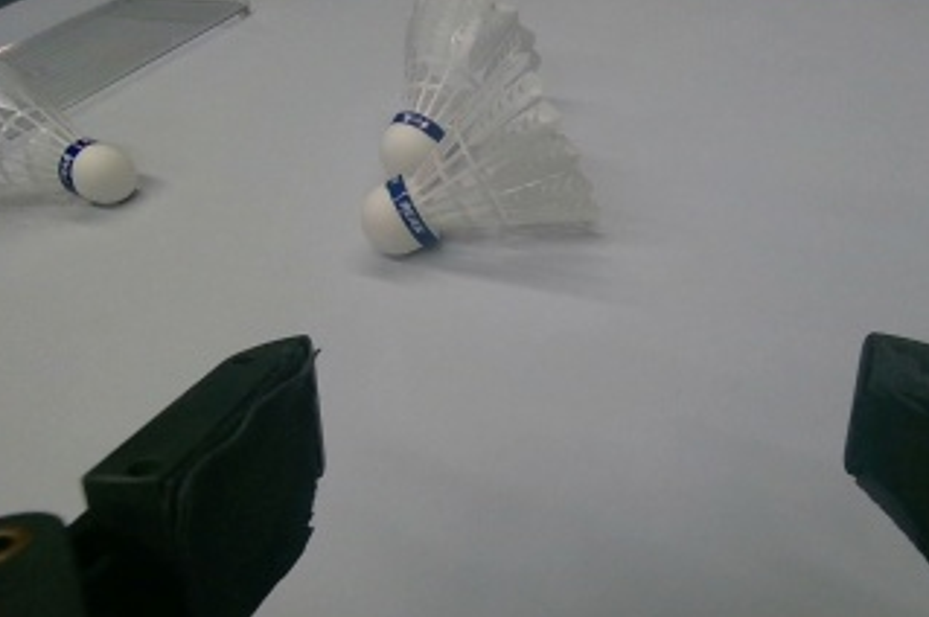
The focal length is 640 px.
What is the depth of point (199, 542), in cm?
6.2
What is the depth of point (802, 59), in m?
0.303
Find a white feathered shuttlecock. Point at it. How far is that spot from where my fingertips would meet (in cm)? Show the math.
Where the fingertips would meet: pixel (579, 360), depth ≈ 11.2 cm
White feathered shuttlecock: pixel (1, 146), depth ≈ 27.7 cm
Ahead = object depth - fingertip depth = 27.7 - 11.2 = 16.5 cm
Right of the fingertips ≈ -24.2 cm
Down from the fingertips ≈ -8.4 cm
Distance = √(ahead² + right² + down²) = √(16.5² + (-24.2)² + (-8.4)²) = 30.5 cm
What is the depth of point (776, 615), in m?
0.132
